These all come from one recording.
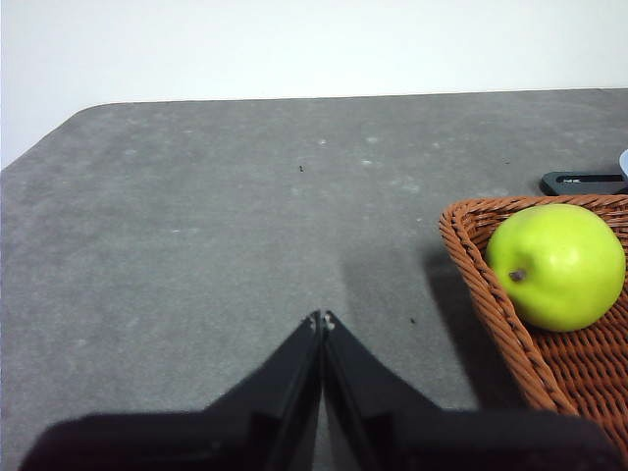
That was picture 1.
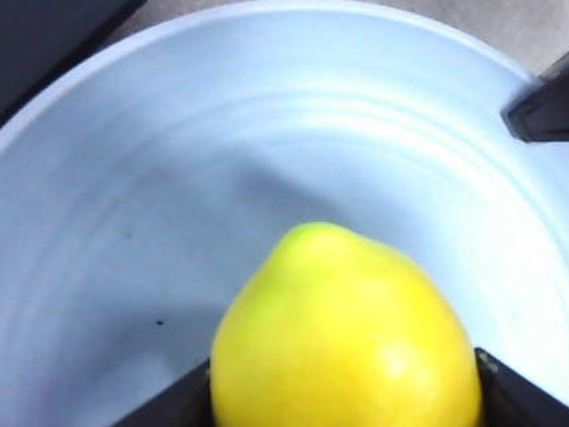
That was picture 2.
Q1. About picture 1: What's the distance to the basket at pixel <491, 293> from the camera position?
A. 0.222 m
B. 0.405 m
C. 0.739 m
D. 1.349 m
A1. A

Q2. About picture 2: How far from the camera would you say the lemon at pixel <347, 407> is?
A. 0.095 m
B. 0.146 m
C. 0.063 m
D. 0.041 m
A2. A

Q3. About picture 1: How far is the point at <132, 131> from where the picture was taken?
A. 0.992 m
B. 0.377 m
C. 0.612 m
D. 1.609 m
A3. C

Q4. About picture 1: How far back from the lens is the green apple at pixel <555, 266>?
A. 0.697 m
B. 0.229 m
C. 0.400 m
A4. B

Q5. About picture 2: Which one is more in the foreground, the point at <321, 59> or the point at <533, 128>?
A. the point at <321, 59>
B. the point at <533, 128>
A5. B

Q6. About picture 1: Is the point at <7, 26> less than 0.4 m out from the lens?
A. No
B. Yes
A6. A

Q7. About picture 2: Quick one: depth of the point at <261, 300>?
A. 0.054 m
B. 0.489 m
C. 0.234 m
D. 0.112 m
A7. D

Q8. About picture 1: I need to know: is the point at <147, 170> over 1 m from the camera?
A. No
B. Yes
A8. A

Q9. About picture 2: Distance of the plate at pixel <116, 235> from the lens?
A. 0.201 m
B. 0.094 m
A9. A

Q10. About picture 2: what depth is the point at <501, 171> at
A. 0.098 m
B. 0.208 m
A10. B

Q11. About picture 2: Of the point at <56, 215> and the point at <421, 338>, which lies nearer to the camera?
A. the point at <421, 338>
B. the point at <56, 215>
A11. A

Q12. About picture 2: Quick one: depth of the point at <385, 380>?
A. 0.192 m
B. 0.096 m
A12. B

